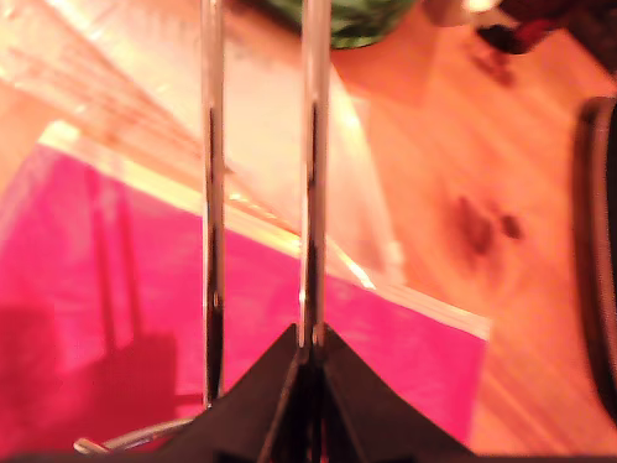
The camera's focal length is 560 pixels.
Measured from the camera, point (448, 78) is three hundred eighty millimetres away.
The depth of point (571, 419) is three hundred twenty-one millimetres.
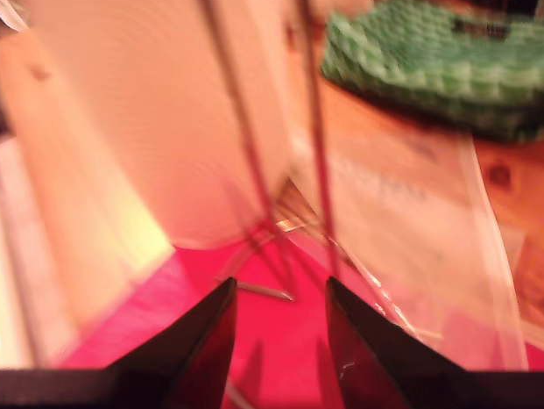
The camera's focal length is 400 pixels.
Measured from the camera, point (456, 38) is three hundred seventy-five millimetres away.
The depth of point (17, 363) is two hundred fifty millimetres.
